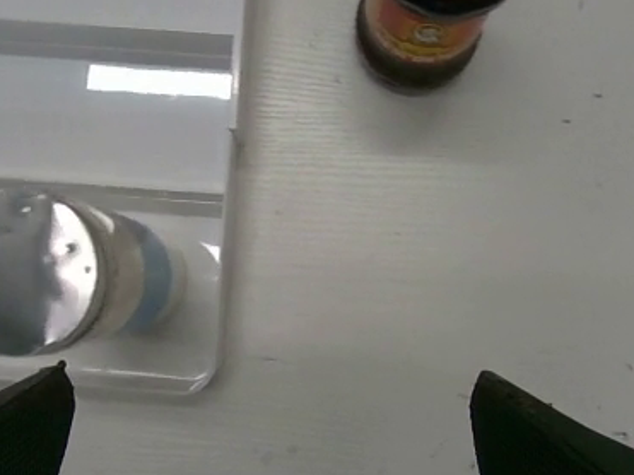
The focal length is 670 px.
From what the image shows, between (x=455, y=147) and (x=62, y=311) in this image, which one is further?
(x=455, y=147)

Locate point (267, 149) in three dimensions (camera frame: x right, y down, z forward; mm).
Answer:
(-28, -48, 377)

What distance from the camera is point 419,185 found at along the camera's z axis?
1.232ft

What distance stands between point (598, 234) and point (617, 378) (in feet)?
0.261

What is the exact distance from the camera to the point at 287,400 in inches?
14.36

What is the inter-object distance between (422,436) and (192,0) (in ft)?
0.889

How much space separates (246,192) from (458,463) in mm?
191

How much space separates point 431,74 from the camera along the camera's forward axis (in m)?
0.352

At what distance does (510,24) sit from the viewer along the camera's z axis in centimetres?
38.3

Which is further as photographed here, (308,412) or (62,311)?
(308,412)

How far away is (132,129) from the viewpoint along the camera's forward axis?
37.3cm

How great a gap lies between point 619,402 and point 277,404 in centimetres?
18.9

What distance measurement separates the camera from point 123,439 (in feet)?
1.189

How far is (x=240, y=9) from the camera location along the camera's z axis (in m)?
0.342

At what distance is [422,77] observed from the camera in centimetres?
35.7

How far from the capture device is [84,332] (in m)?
0.222

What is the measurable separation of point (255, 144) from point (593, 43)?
0.635ft

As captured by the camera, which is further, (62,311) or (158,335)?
(158,335)

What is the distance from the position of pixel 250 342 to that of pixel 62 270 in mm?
164

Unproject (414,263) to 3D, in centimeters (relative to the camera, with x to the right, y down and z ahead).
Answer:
(5.3, 1.5, 37.1)

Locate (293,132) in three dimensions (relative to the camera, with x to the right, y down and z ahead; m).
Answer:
(-0.013, -0.057, 0.378)
